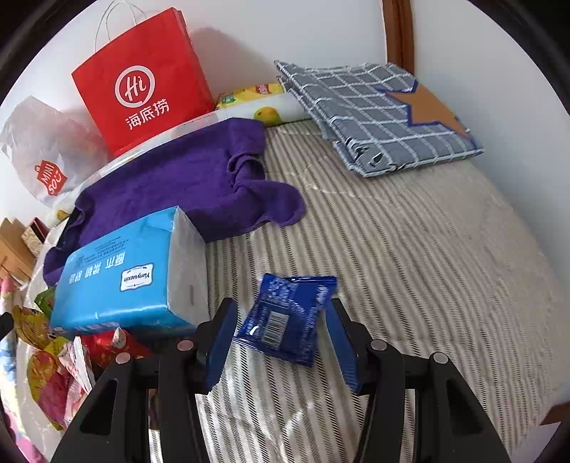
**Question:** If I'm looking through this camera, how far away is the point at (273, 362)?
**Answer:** The camera is 127 millimetres from the point at (273, 362).

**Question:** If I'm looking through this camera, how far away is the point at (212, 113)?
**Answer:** The camera is 297 millimetres from the point at (212, 113).

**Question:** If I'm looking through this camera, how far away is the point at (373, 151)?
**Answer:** The camera is 197 millimetres from the point at (373, 151).

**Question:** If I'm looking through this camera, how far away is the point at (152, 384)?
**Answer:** The camera is 60 millimetres from the point at (152, 384).

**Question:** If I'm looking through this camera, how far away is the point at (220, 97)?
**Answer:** The camera is 351 millimetres from the point at (220, 97).

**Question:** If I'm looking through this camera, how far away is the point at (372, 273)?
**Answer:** The camera is 153 millimetres from the point at (372, 273).

